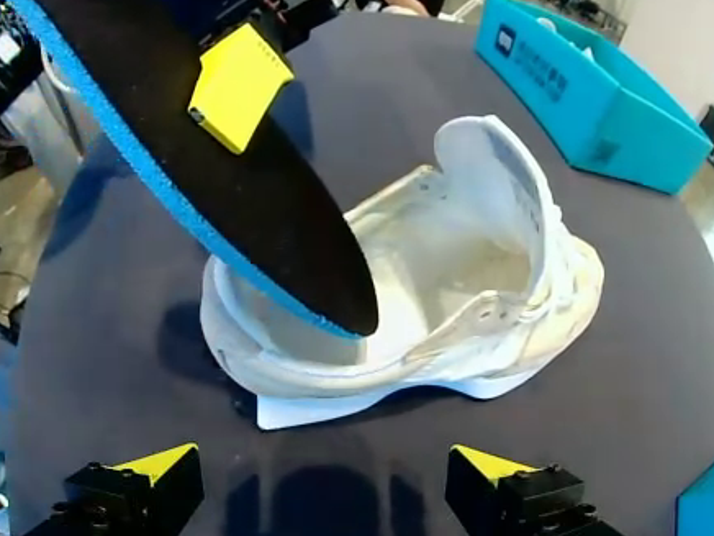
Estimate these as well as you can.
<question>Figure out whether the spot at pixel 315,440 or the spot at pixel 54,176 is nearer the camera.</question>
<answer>The spot at pixel 315,440.</answer>
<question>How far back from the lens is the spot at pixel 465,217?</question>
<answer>Around 0.172m.</answer>
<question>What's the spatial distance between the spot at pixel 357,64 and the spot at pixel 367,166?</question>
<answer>Around 0.258m.</answer>
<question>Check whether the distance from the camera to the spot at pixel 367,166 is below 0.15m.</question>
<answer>Nope.</answer>
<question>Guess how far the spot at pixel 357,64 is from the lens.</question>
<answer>Around 0.473m.</answer>
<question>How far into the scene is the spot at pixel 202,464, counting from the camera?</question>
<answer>Around 0.181m.</answer>
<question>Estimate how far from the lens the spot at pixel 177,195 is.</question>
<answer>Around 0.062m.</answer>
